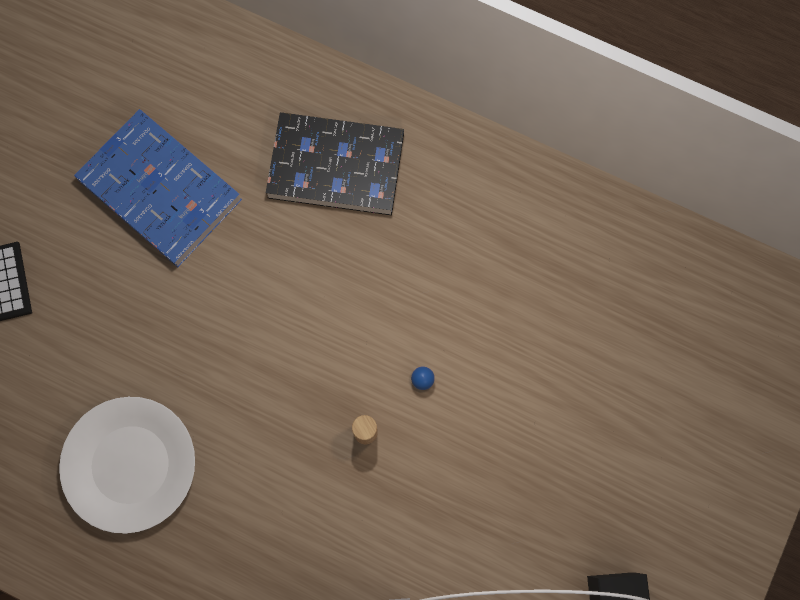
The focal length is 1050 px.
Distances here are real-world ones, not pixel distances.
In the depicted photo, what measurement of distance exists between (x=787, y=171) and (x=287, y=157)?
825 millimetres

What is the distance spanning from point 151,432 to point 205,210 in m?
0.390

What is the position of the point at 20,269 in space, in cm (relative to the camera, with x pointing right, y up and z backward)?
(-65.5, 5.3, -181.4)

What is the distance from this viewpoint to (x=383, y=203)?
1826 mm

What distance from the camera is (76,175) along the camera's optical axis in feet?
6.016

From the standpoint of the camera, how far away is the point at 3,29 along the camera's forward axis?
192.8cm

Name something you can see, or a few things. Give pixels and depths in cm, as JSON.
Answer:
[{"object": "cylinder", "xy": [364, 429], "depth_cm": 168.8}, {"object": "plate", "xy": [127, 465], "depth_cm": 175.2}]

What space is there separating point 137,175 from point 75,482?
1.752 ft

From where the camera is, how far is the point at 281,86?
1905mm

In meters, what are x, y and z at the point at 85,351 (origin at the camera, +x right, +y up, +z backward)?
(-0.538, -0.088, -1.798)

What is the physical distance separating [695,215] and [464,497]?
64.2 centimetres

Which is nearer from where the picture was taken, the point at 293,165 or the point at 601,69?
the point at 601,69

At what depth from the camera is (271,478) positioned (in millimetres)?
1752

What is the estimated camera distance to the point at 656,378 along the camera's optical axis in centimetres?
179.2

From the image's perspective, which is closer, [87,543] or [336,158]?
[87,543]

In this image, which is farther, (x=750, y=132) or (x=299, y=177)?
(x=299, y=177)

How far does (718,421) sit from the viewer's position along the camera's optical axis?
1776 mm

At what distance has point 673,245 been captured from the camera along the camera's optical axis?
1.843m
